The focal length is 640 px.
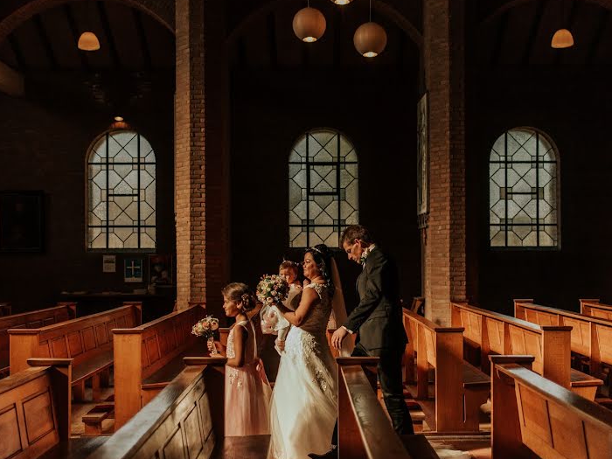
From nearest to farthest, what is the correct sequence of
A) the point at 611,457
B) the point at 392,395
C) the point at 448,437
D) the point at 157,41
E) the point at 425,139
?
the point at 611,457 → the point at 392,395 → the point at 448,437 → the point at 425,139 → the point at 157,41

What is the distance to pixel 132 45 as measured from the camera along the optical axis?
1299cm

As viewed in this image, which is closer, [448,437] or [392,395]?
[392,395]

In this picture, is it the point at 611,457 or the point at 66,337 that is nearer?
the point at 611,457

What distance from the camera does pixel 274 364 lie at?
321 inches

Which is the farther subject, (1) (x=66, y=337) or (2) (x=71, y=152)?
(2) (x=71, y=152)

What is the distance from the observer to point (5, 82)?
1264 centimetres

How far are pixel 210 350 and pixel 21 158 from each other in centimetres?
1018

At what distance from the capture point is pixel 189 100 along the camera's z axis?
960cm

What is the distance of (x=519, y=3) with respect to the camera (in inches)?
436

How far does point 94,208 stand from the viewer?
13678 mm

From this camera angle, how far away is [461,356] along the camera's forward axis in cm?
593

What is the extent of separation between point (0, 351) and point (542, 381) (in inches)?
237

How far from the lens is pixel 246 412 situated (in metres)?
4.83

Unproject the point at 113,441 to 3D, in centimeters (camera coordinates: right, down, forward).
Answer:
(-68, 75, 222)

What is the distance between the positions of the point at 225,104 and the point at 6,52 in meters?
5.47

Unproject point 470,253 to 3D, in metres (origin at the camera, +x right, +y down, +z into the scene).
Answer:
(2.47, 0.37, 9.71)

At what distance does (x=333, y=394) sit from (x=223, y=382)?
1.26m

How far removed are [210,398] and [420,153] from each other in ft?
26.1

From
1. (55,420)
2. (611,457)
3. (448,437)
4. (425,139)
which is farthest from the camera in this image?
(425,139)

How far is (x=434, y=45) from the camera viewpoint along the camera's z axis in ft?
32.3

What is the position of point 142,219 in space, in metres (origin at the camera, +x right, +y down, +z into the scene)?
(-3.52, -0.21, 13.64)

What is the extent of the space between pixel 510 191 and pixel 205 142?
7.22m
